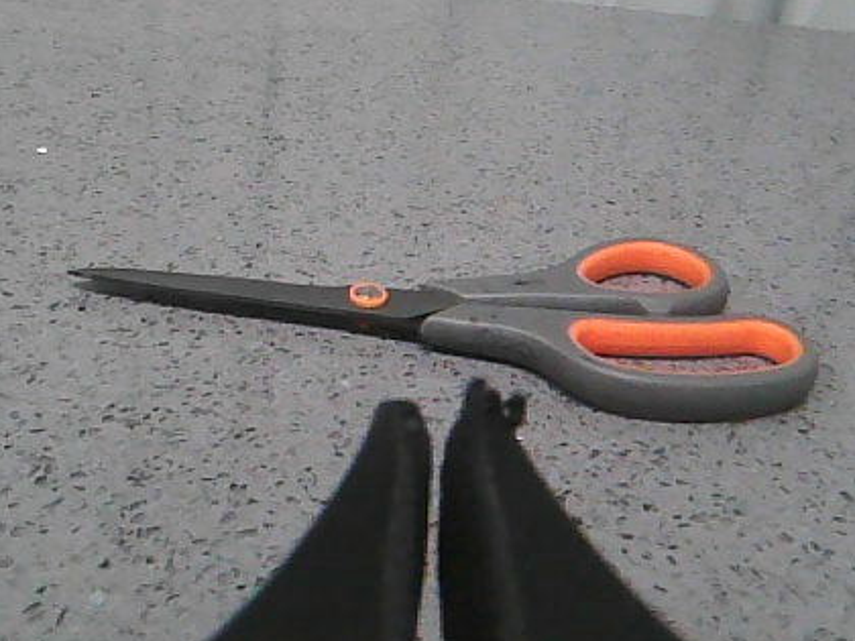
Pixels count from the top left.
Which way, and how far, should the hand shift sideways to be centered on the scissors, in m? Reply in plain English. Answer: Something like 0.05 m to the right.
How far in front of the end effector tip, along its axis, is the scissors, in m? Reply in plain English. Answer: 0.15 m forward.
